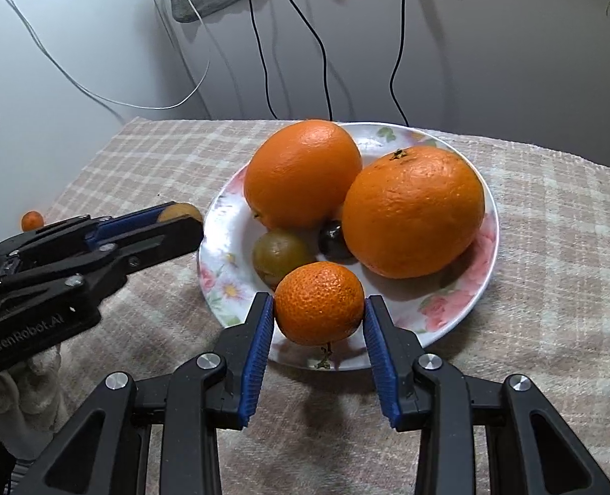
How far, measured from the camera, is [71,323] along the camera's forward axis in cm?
8.5

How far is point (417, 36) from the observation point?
1.042ft

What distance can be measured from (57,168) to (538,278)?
598 millimetres

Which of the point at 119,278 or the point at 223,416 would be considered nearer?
the point at 223,416

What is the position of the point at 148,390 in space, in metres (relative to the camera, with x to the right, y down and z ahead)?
(-0.043, 0.040, 0.071)

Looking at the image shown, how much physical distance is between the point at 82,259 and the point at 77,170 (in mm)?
435

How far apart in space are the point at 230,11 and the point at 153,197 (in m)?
0.349

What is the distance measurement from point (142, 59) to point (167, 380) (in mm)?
591

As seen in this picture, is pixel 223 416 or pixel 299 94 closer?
pixel 223 416

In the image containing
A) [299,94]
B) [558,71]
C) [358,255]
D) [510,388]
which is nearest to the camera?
[510,388]

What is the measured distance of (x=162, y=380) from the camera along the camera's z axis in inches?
2.95

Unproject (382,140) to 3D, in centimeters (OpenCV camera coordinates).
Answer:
(5.6, -7.8, 21.0)

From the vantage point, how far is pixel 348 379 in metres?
0.148

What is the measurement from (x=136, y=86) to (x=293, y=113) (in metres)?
0.304

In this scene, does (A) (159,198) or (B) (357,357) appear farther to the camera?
(A) (159,198)

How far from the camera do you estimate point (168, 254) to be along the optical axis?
13.4 cm

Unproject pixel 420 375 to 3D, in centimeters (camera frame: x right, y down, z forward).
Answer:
(3.1, 3.5, 7.4)

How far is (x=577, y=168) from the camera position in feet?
0.591

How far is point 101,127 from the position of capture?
1.376ft

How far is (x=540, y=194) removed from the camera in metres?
0.179

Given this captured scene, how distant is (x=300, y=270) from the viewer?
0.397 feet

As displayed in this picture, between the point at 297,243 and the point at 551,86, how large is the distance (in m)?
0.399

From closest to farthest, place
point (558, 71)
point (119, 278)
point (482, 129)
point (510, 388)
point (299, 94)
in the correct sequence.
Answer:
point (510, 388), point (119, 278), point (558, 71), point (482, 129), point (299, 94)
